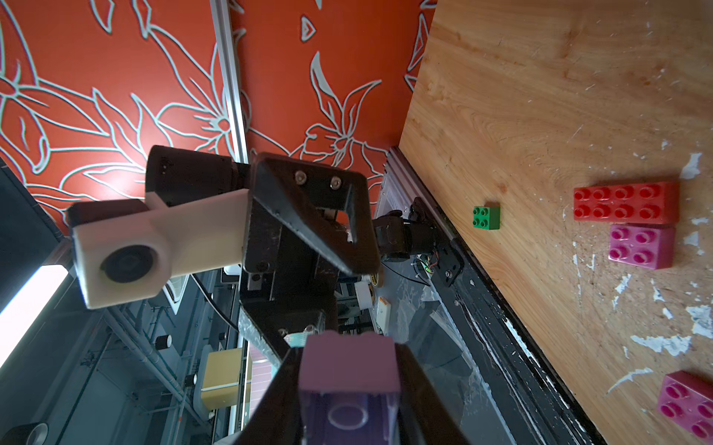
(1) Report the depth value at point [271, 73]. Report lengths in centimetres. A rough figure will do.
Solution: 58 centimetres
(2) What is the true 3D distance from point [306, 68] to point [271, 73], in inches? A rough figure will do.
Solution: 3 inches
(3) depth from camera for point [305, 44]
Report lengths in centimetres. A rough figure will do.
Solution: 56 centimetres
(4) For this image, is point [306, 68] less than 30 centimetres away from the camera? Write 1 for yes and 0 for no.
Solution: 0
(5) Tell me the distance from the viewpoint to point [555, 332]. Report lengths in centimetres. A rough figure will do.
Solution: 30 centimetres
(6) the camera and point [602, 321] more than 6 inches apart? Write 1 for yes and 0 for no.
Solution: 1
